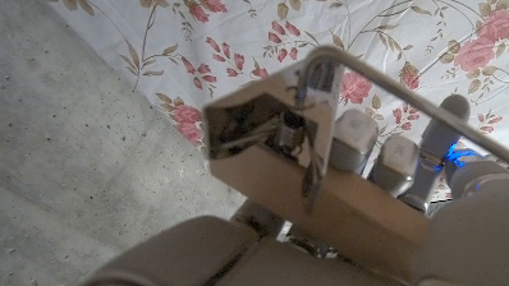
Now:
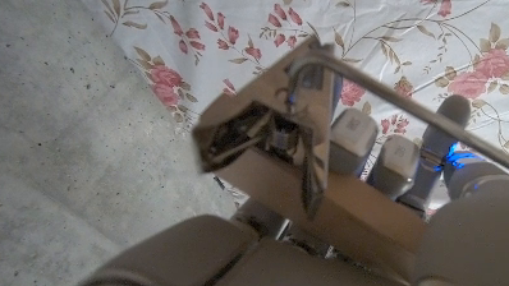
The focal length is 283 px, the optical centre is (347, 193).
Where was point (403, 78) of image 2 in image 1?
[407, 63]
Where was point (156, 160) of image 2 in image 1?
[191, 194]
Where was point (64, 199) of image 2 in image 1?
[117, 243]
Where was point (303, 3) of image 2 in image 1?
[298, 13]
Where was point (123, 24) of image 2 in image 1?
[143, 75]
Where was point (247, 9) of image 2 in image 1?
[248, 33]
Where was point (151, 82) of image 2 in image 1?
[175, 122]
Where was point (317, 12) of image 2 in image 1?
[313, 19]
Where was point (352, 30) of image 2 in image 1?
[348, 28]
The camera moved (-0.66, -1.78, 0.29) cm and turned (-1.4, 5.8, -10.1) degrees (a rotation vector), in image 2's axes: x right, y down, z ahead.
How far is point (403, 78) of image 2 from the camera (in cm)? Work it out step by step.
Same point in image 1: (407, 63)
Lens distortion: small, but non-square pixels can throw off triangulation
Depth by eye ≈ 47.3 cm
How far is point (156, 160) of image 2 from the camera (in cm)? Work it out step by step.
Same point in image 1: (191, 194)
Lens distortion: small
Corrected for the turn = (191, 194) rotated by (1.4, -5.8, 10.1) degrees = (154, 155)
Parallax in y = 155 - 160 = -5 px, too small to triangulate
Depth by eye ≈ 69.3 cm
